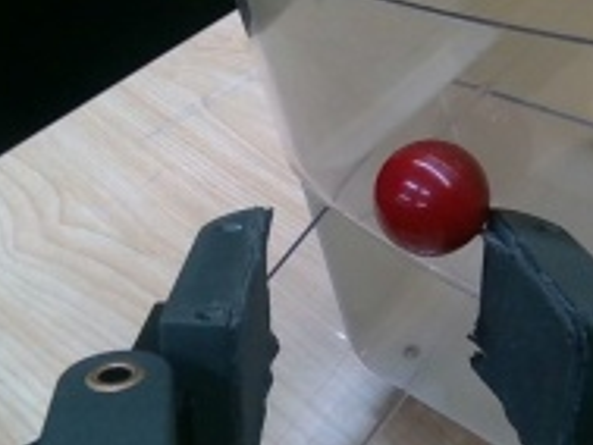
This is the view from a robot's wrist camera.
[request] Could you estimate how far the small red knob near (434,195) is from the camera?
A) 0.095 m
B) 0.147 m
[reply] A)
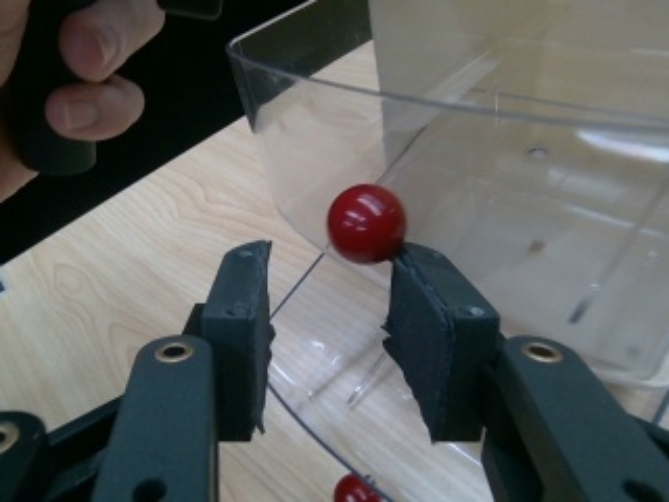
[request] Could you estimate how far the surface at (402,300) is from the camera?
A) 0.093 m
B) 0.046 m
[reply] A)
